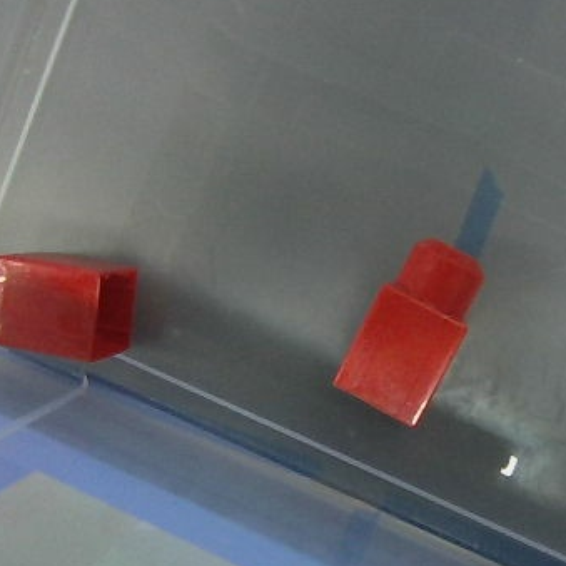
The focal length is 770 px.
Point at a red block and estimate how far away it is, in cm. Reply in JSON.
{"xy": [54, 304], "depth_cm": 26.0}
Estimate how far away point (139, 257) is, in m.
0.290
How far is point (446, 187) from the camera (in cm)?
27.9
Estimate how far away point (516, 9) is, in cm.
27.2
